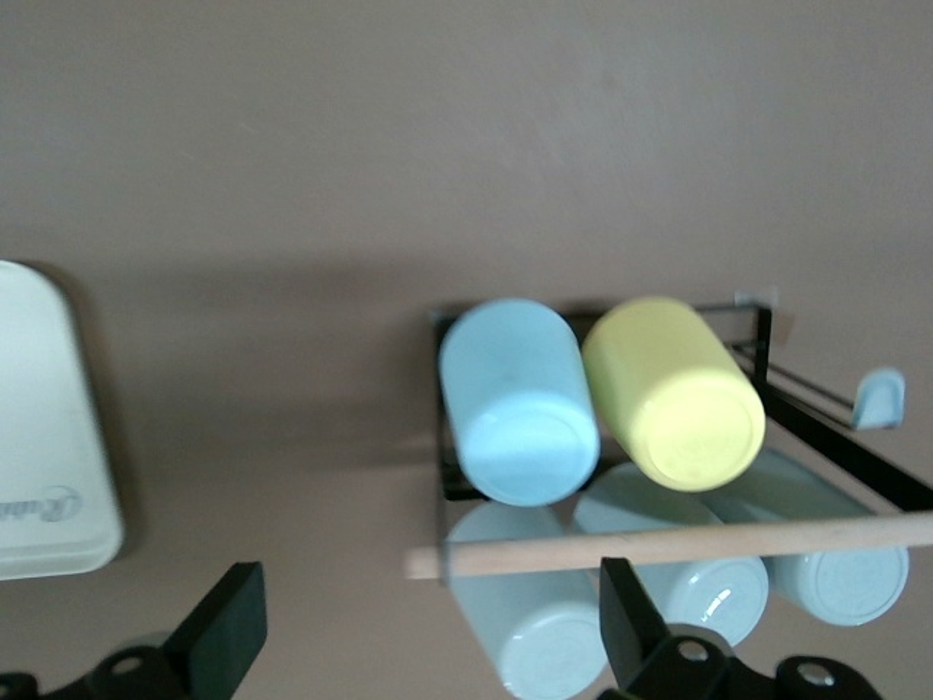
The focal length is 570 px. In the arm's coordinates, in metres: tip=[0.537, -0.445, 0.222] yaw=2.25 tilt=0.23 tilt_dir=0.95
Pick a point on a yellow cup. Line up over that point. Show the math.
Yellow cup: at (675, 400)
Spot straight below the gripper: (433, 346)
Offset right in the image ~ 0.096 m
Offset up in the image ~ 0.023 m, after correcting for the viewing angle (in raw pixels, the point is below the landing spot)
Image right, in the arm's axes = (cos(yaw), sin(yaw)) = (cos(2.25), sin(2.25)) = (-0.628, 0.778)
Image up, in the arm's axes = (-sin(yaw), cos(yaw)) = (-0.778, -0.628)
Move = offset right * image right + offset up * image up = 0.096 * (-0.628, 0.778) + 0.023 * (-0.778, -0.628) = (-0.078, 0.060) m
Target = tip + move = (0.537, -0.445) + (-0.078, 0.060) = (0.459, -0.385) m
Distance to move = sqrt((-0.078)**2 + 0.060**2) = 0.098 m
Lined up to begin with (within 0.02 m)? 0.098 >= 0.02, so no
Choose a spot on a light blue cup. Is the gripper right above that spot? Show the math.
Light blue cup: at (513, 379)
Spot straight below the gripper: (433, 346)
Offset right in the image ~ 0.033 m
Offset up in the image ~ 0.031 m, after correcting for the viewing angle (in raw pixels, the point is below the landing spot)
Image right, in the arm's axes = (cos(yaw), sin(yaw)) = (cos(2.25), sin(2.25)) = (-0.628, 0.778)
Image up, in the arm's axes = (-sin(yaw), cos(yaw)) = (-0.778, -0.628)
Move = offset right * image right + offset up * image up = 0.033 * (-0.628, 0.778) + 0.031 * (-0.778, -0.628) = (-0.045, 0.006) m
Target = tip + move = (0.537, -0.445) + (-0.045, 0.006) = (0.492, -0.439) m
Distance to move = sqrt((-0.045)**2 + 0.006**2) = 0.045 m
Lined up (within 0.02 m)? 0.045 >= 0.02, so no
